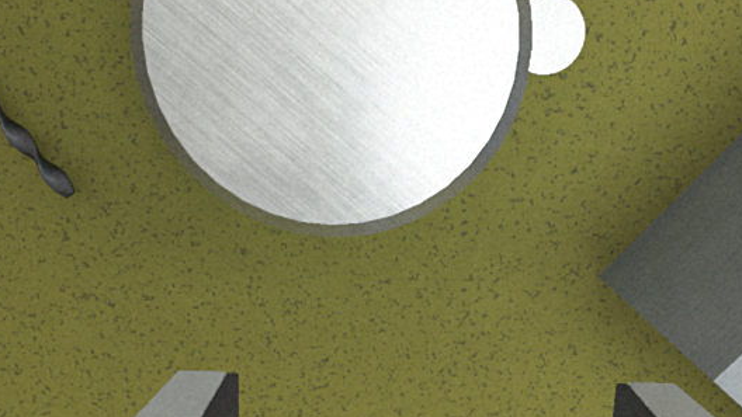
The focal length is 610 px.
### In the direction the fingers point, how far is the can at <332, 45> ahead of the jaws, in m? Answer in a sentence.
Projected onto the approach axis, the distance from the fingertips to the can at <332, 45> comes to 0.020 metres.

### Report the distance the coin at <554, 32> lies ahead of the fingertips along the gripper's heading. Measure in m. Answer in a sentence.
Along the gripper's pointing direction, the coin at <554, 32> lies ahead of the fingertips by 0.053 metres.

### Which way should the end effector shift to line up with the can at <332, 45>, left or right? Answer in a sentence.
To center on the can at <332, 45>, the arm must translate left.

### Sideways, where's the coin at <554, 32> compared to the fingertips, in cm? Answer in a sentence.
Laterally, the coin at <554, 32> lies away from the gripper tips by 3.6 centimetres to the right.

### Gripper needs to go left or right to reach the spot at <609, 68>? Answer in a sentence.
To bring the tool in line with the spot at <609, 68>, nudge it right.

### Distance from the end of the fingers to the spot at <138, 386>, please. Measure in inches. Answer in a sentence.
From the fingertips, the distance to the spot at <138, 386> comes to 4.1 inches.

